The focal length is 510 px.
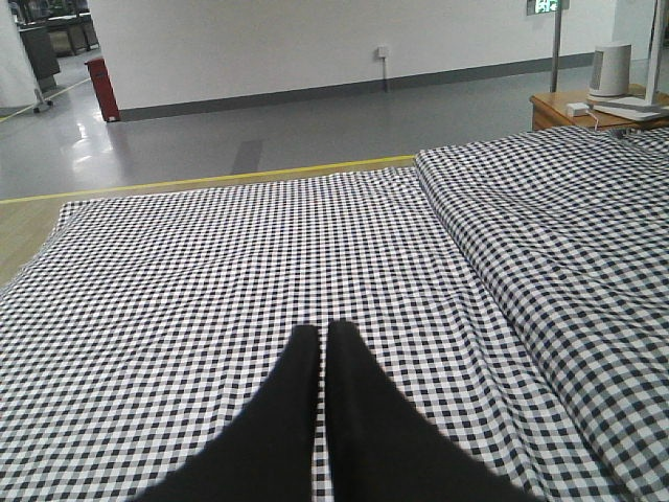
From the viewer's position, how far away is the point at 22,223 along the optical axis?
2.778 meters

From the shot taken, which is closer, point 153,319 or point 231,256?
point 153,319

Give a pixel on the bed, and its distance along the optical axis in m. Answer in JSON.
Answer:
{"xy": [210, 272], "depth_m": 1.076}

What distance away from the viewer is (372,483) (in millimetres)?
69

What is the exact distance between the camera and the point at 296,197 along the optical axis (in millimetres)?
1385

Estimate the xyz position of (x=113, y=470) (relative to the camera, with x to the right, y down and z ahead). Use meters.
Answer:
(-0.260, 0.302, 0.659)

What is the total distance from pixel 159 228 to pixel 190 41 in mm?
3426

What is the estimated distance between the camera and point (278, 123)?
3922 mm

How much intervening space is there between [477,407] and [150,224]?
95.8 cm

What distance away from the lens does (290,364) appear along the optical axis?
0.107 meters

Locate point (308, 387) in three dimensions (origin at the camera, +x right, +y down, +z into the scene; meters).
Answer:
(-0.002, 0.030, 0.099)

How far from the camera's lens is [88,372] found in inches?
32.94

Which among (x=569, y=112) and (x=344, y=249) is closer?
(x=344, y=249)

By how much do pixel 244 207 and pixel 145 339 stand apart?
1.780 ft

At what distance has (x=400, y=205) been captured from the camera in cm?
124.8

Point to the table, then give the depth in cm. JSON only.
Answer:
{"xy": [554, 105], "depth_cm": 184.7}

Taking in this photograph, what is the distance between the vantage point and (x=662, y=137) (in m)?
1.339

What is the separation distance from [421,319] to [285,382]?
2.544 feet

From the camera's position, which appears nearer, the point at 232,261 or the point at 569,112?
the point at 232,261
